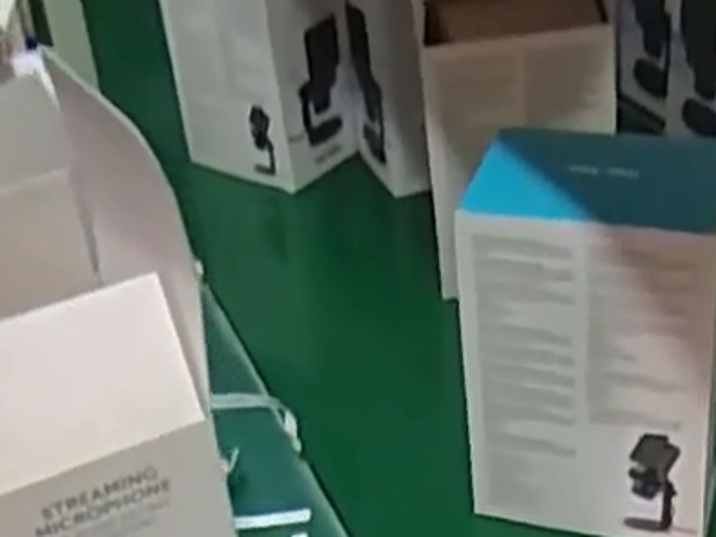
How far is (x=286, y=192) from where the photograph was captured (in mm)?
1259

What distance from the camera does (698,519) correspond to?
2.519 feet

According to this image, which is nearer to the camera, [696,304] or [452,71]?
[696,304]

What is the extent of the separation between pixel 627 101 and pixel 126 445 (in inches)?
36.54

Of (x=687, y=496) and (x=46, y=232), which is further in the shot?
(x=687, y=496)

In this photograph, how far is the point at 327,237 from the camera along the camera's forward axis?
1267mm

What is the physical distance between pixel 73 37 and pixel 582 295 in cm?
92.0

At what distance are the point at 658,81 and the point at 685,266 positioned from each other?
652 mm

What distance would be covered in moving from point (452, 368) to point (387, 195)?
0.631 feet

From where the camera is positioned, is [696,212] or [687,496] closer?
[696,212]

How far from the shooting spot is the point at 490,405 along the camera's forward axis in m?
0.77

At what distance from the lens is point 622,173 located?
71.0 cm

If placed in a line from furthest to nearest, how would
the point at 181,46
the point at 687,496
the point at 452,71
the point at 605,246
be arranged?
the point at 181,46 > the point at 452,71 > the point at 687,496 > the point at 605,246

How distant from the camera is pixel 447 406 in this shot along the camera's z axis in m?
1.30

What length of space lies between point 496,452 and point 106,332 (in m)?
0.34

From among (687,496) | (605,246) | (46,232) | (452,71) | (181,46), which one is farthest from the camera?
(181,46)

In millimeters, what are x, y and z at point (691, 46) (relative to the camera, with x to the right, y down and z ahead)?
(314, -209, 1155)

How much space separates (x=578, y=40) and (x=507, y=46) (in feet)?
0.18

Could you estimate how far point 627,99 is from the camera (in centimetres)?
133.1

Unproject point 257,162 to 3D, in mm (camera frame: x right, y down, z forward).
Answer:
(-104, -110, 1281)

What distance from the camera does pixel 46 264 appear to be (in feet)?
2.04

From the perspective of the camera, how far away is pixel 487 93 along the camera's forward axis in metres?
0.92

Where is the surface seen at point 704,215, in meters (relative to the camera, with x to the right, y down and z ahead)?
(0.189, -0.029, 0.668)
